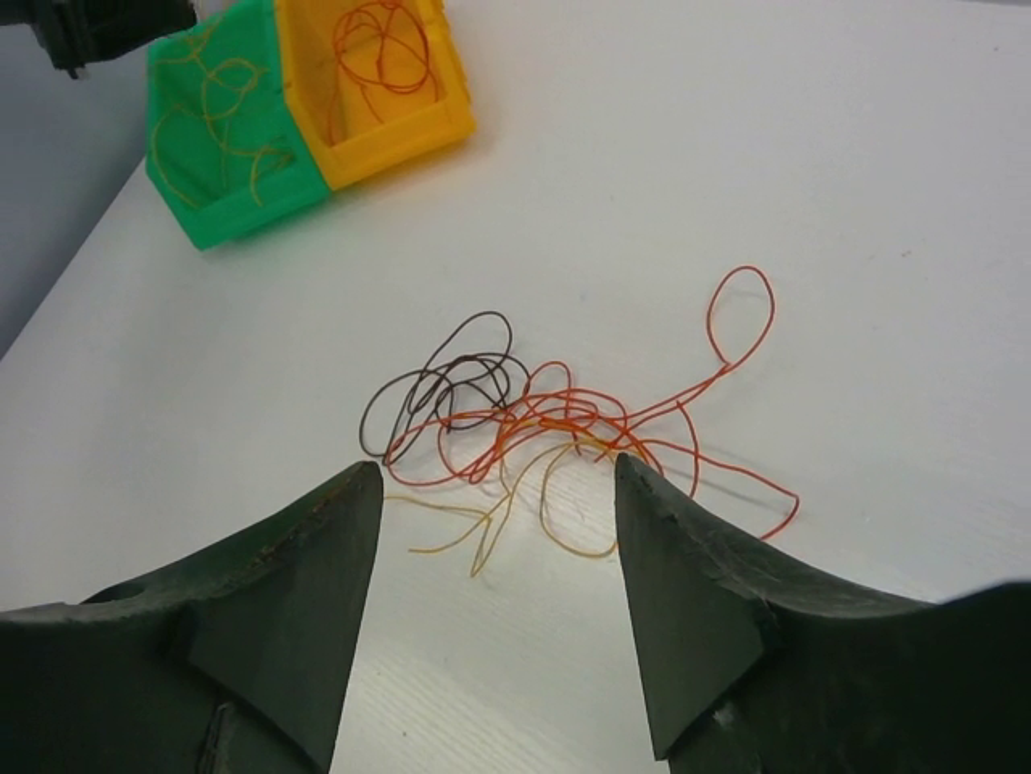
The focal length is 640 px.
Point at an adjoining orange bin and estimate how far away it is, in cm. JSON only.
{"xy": [374, 79], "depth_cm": 53.4}
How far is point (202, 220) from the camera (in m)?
0.484
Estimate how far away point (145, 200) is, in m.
0.580
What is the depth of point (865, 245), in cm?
37.3
